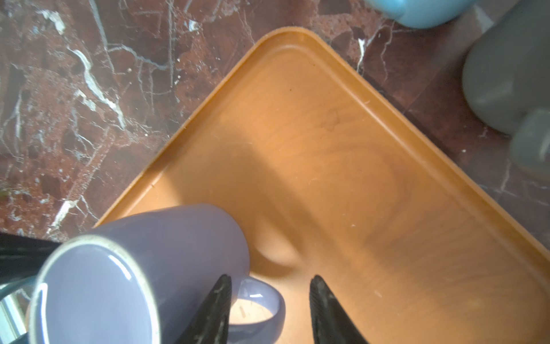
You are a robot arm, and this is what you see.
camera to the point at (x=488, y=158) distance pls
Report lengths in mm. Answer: 128 millimeters.
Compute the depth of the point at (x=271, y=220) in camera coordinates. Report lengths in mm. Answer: 155 millimeters.
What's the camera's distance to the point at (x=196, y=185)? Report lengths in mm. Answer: 172 millimeters.
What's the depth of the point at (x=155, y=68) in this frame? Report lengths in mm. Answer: 192 millimeters.
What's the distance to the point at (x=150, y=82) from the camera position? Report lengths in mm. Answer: 193 millimeters.
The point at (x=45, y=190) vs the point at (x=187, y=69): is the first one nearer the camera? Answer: No.
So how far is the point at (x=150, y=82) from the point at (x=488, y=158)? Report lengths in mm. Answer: 282 millimeters.
